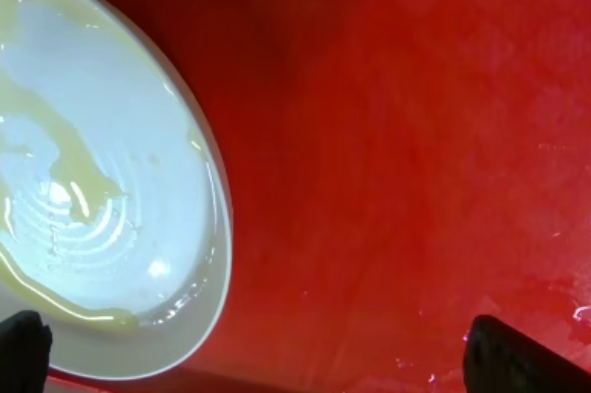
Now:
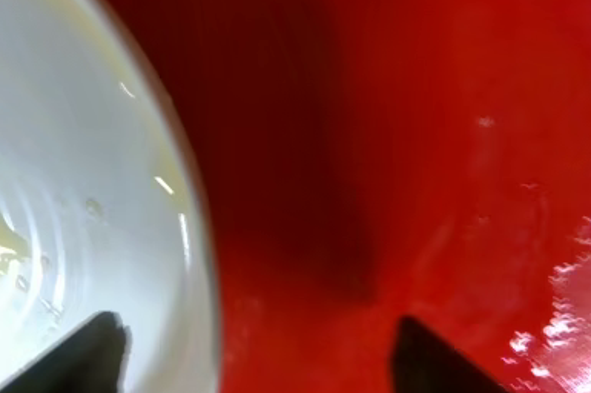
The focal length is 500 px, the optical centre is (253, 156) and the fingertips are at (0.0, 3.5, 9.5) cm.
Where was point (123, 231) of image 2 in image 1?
[172, 174]
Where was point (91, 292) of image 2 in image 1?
[157, 216]
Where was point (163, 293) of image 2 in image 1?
[199, 215]
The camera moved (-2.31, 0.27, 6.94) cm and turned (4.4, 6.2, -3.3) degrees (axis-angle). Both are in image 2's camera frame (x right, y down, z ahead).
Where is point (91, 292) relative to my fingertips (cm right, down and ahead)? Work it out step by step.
In image 1: (157, 216)
Lens distortion: small
Without the rotation = (157, 216) rotated by (-4.4, -6.2, 3.3) degrees = (93, 250)
Parallax in y = 250 - 292 = -42 px
Pixels from centre = 250 - 156 = 94 px
Depth = (focal length * move down - pixels from centre * move ahead) / parallax = (500 * 0.27 - 94 * 6.94) / (-42) = (135 - 652.36) / (-42) = -517.36 / (-42) = 12.3 cm
Right of the camera = (x - centre x) * depth / focal length = (91 - 253) * 12.3 / 500 = -4.0 cm
Down from the camera = (y - centre y) * depth / focal length = (292 - 156) * 12.3 / 500 = 3.3 cm
Offset = (right, down, depth) - fingertips = (-4.0, 3.3, 12.3) - (0.0, 3.5, 9.5) = (-4.0, -0.2, 2.8) cm
Between the fingers? no
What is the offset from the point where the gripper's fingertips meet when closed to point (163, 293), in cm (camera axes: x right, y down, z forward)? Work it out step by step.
In image 1: (199, 215)
Lens distortion: small
Without the rotation = (199, 215) rotated by (-4.4, -6.2, 3.3) degrees = (138, 251)
Parallax in y = 251 - 293 = -42 px
Pixels from centre = 251 - 156 = 95 px
Depth = (focal length * move down - pixels from centre * move ahead) / parallax = (500 * 0.27 - 95 * 6.94) / (-42) = (135 - 659.3) / (-42) = -524.3 / (-42) = 12.5 cm
Right of the camera = (x - centre x) * depth / focal length = (163 - 253) * 12.5 / 500 = -2.2 cm
Down from the camera = (y - centre y) * depth / focal length = (293 - 156) * 12.5 / 500 = 3.4 cm
Offset = (right, down, depth) - fingertips = (-2.2, 3.4, 12.5) - (0.0, 3.5, 9.5) = (-2.2, -0.1, 3.0) cm
Between the fingers? no
